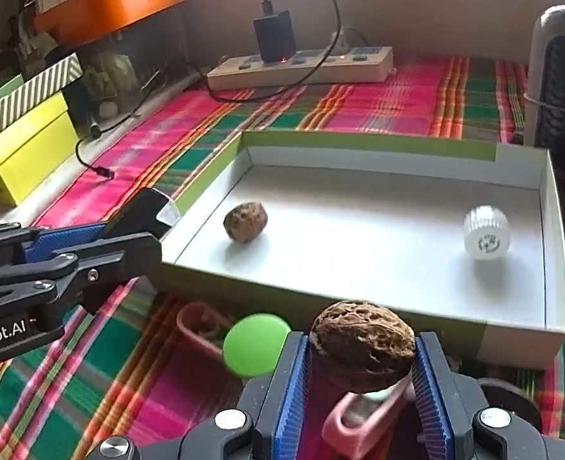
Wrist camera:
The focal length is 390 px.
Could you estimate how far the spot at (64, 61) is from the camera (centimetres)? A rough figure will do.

47 centimeters

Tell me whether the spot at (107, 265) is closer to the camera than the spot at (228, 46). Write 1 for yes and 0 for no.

1

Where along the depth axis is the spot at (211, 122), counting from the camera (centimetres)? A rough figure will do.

45 centimeters

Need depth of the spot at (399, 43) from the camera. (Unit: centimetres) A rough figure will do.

51 centimeters

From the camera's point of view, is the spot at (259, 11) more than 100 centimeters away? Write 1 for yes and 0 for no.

0

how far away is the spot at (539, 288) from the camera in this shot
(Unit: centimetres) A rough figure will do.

18 centimeters

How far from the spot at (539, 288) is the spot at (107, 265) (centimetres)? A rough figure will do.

21 centimeters

